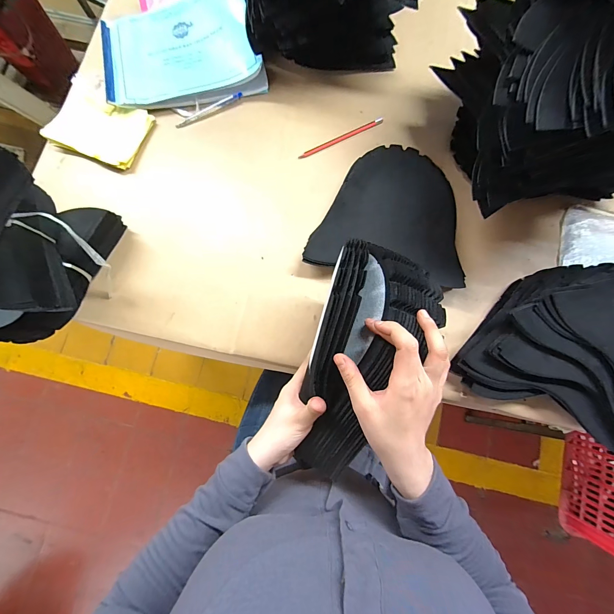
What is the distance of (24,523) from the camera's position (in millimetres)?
1085

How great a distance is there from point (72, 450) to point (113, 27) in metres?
1.35

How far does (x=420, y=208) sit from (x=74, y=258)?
22.04 inches

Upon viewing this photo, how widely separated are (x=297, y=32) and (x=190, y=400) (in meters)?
1.16

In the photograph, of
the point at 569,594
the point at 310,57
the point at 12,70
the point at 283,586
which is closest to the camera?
the point at 283,586

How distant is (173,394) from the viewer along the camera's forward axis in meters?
1.17

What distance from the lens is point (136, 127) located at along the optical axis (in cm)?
54.4

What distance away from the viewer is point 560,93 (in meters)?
0.30

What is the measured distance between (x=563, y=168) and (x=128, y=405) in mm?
1434

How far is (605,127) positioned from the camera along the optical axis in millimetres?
278

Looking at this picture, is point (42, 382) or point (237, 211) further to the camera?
point (42, 382)

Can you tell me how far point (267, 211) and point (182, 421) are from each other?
38.33 inches

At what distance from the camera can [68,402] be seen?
3.841ft

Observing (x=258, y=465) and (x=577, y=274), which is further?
(x=577, y=274)

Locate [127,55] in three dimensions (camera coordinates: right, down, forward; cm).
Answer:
(-33.5, -46.8, 54.9)

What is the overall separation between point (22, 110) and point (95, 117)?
0.83m

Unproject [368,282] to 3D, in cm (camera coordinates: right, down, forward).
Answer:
(7.0, -2.8, 33.9)

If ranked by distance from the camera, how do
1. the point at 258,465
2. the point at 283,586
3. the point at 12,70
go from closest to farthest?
the point at 283,586
the point at 258,465
the point at 12,70

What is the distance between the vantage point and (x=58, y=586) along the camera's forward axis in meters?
1.01

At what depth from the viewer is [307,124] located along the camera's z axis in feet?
1.82

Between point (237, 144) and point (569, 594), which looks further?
point (569, 594)

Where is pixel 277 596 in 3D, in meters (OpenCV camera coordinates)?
(-0.020, 0.193, 0.196)

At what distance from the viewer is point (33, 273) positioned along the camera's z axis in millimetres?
368
